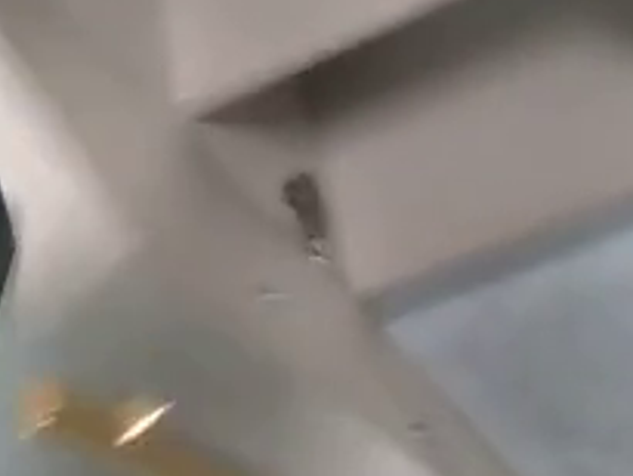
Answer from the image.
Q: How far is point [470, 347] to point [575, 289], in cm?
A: approx. 11.1 centimetres
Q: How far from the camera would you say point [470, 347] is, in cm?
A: approx. 94.2 centimetres
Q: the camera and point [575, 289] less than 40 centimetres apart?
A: no
